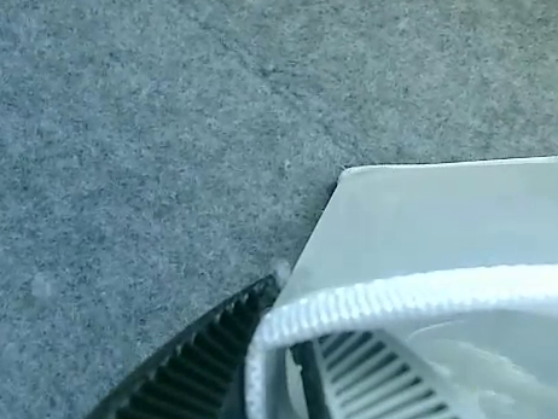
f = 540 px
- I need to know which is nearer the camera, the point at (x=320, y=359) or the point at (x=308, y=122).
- The point at (x=320, y=359), I think.
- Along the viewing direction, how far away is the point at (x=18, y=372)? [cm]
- Depth: 26.6cm.
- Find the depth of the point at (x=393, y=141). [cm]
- Close to 29.1cm.
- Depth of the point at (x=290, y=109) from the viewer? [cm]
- Estimated at 29.7cm.
